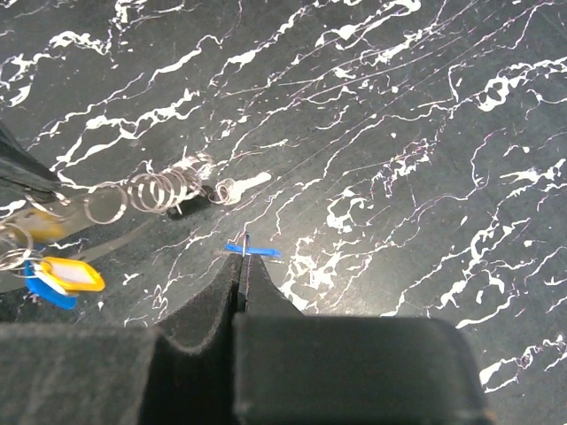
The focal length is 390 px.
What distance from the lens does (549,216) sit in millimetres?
364

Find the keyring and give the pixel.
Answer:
(153, 189)

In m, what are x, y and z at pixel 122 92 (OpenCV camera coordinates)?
(-0.164, -0.122, 0.382)

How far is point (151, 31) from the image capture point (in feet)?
1.30

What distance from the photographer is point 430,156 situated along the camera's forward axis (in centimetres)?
37.4

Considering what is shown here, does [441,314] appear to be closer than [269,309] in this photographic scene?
No

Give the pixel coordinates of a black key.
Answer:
[189, 206]

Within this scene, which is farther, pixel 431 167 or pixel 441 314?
pixel 431 167

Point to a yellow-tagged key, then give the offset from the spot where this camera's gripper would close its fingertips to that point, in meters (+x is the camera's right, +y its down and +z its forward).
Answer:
(77, 274), offset (-0.088, 0.012, 0.038)

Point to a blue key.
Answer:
[259,252]

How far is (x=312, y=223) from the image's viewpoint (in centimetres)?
35.7

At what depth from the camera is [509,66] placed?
396 mm

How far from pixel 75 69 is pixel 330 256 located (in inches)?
12.68

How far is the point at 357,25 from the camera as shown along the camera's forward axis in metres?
0.40

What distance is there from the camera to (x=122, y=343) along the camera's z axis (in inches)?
1.26

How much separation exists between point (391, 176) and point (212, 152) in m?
0.17

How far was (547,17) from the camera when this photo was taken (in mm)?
409

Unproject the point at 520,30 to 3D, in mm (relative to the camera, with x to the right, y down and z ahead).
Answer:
(243, -187, 406)

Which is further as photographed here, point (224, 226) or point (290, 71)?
point (290, 71)

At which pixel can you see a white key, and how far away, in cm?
(245, 186), 36.2 cm

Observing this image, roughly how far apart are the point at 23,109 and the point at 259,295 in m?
0.40

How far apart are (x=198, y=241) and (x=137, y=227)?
0.193 ft
